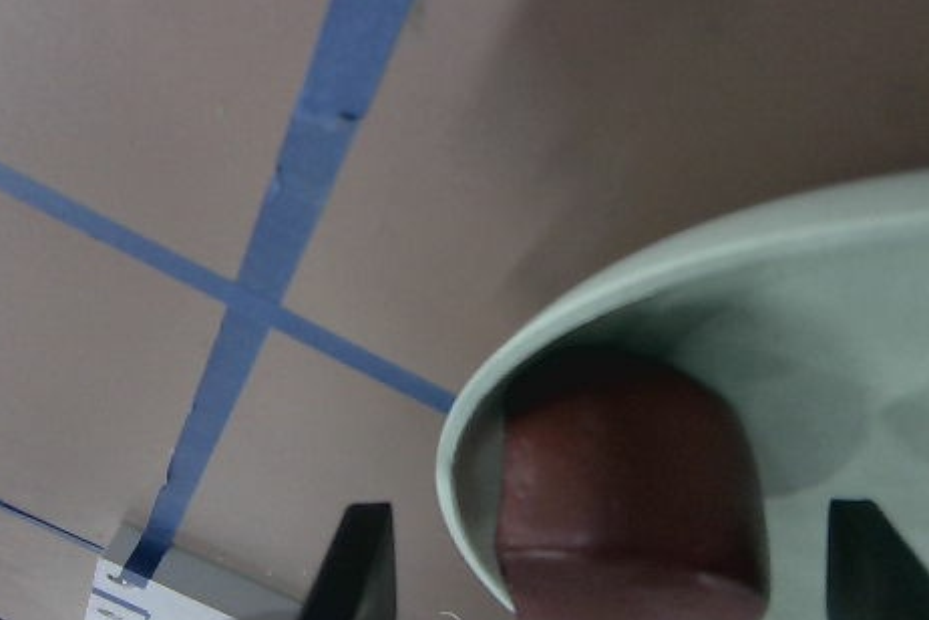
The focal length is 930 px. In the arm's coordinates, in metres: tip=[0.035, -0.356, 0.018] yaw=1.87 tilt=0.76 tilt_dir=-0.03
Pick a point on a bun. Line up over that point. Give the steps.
Bun: pixel (630, 508)
Where the gripper would land: (606, 542)
Gap right in the picture ≈ 0.004 m
Gap up in the picture ≈ 0.033 m
Picture right, in the arm's axes = (cos(yaw), sin(yaw)) = (cos(1.87), sin(1.87)) = (-0.295, 0.956)
Picture up, in the arm's axes = (-sin(yaw), cos(yaw)) = (-0.956, -0.295)
Move = gap right × picture right + gap up × picture up = 0.004 × (-0.295, 0.956) + 0.033 × (-0.956, -0.295) = (-0.033, -0.006) m
Target = tip + move = (0.035, -0.356) + (-0.033, -0.006) = (0.002, -0.362) m
Length of the move = √((-0.033)² + (-0.006)²) = 0.034 m
Lined up already (within 0.02 m)? 0.034 ≥ 0.02, so no
